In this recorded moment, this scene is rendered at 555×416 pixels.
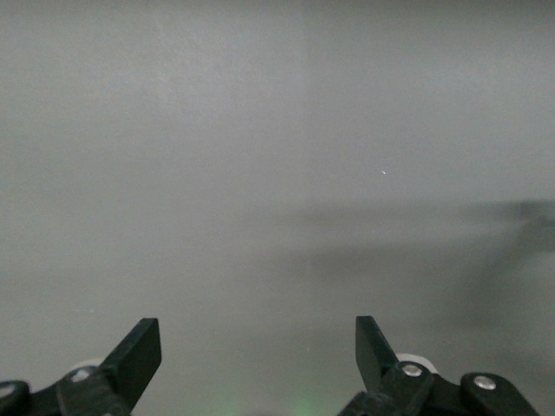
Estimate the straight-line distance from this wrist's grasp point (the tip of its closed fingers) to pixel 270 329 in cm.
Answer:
45.9

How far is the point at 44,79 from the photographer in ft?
1.617

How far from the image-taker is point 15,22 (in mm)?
475

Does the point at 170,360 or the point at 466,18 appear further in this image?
the point at 170,360

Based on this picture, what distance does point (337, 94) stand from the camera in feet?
1.678

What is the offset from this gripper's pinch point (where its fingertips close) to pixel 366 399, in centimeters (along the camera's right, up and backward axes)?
(3.3, 1.4, 7.8)

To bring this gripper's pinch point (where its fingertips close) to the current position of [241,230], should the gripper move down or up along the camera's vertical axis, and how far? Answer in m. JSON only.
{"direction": "up", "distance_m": 0.031}

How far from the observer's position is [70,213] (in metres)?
0.540

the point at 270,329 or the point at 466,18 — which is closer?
the point at 466,18

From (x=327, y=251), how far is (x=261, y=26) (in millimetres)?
364

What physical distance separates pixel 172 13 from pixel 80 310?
19.92 inches

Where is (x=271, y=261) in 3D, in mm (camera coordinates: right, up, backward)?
(-14, -84, -570)

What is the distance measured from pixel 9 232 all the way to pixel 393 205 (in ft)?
2.068

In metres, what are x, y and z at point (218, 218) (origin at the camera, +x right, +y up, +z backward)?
(-0.101, -0.012, -0.550)

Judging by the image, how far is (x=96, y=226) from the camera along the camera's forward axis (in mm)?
546

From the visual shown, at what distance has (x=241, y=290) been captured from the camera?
1.902ft

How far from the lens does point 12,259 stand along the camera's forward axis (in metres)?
0.554

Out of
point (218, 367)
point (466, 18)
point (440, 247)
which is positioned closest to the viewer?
point (466, 18)

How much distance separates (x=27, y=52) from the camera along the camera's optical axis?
0.484 metres

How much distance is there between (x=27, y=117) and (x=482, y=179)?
28.49 inches

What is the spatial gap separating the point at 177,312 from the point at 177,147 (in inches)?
11.17

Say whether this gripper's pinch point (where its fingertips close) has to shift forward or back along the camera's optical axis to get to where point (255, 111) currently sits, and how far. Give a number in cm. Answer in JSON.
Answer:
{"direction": "forward", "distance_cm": 34.9}

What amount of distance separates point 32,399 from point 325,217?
0.481 m

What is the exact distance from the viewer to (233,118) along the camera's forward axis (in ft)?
1.689

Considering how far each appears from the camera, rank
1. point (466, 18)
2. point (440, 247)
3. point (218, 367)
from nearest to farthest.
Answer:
point (466, 18) → point (440, 247) → point (218, 367)

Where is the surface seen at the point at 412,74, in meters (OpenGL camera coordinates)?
(0.201, 0.209, -0.509)

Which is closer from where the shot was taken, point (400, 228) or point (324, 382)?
point (400, 228)
